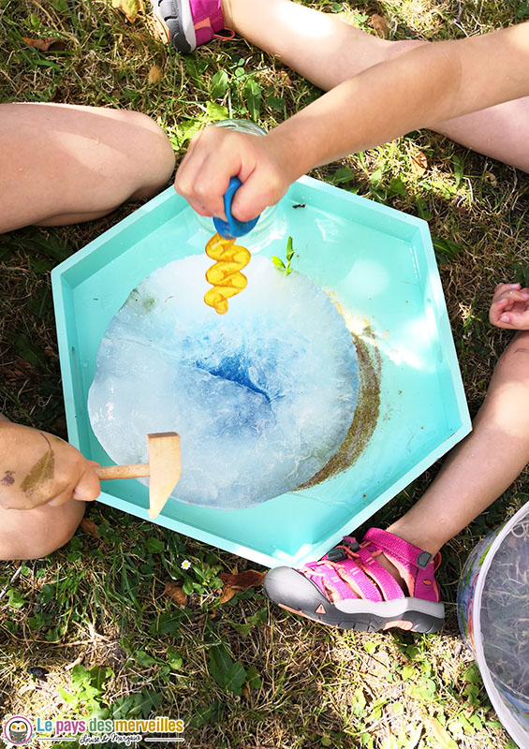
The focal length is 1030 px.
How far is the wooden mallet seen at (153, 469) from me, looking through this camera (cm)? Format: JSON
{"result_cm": 89.4}
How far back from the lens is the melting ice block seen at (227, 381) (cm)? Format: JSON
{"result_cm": 106.1}
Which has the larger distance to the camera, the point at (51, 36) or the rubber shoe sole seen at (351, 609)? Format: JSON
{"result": "point at (51, 36)"}
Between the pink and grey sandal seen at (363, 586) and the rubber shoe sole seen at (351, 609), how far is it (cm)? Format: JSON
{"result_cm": 2.6}
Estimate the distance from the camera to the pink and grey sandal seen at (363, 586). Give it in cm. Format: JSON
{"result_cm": 104.8}
